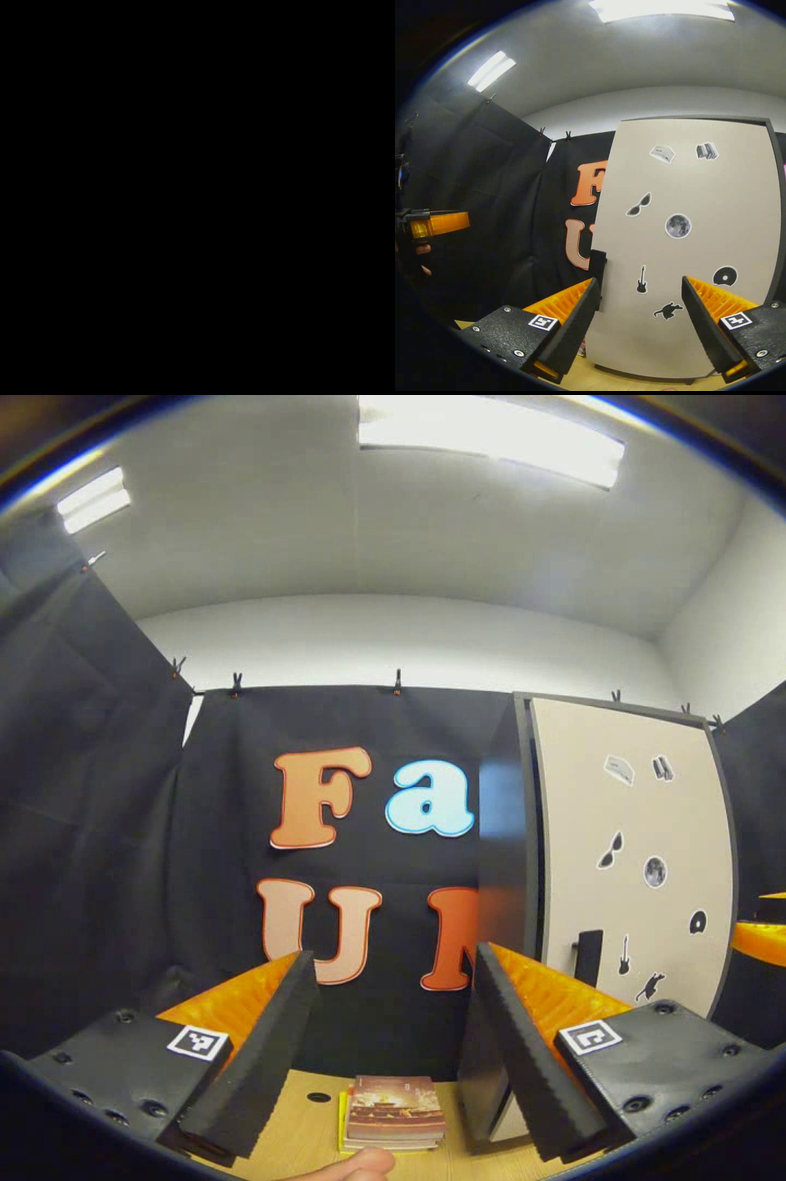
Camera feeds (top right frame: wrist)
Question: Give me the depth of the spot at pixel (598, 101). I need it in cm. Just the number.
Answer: 197.9

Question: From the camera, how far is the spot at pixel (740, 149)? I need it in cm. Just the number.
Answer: 26.7

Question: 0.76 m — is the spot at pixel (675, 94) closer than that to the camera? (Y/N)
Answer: N

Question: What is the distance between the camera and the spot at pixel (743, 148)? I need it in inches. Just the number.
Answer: 10.4

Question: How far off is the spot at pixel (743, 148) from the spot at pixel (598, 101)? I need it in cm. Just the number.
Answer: 214.3

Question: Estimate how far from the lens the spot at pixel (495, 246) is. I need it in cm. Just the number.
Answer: 86.7

